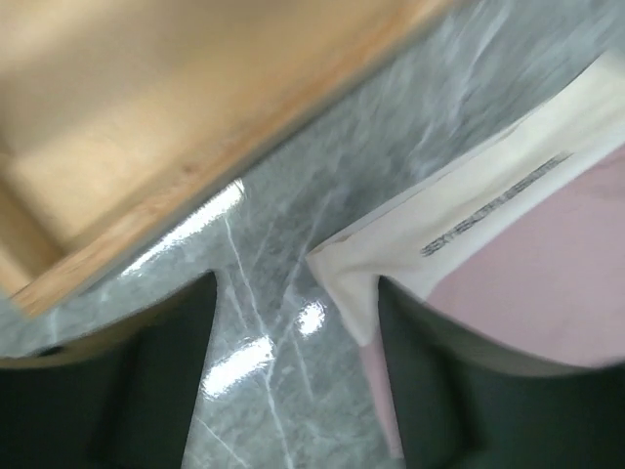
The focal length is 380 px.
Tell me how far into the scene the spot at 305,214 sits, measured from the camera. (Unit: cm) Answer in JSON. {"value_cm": 28.0}
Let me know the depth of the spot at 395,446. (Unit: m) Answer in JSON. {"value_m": 0.302}
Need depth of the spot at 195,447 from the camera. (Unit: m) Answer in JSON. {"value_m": 0.286}
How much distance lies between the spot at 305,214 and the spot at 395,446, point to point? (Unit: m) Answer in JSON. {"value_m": 0.197}
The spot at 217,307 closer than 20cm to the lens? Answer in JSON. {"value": false}
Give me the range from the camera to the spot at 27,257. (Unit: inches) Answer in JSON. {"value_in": 8.8}
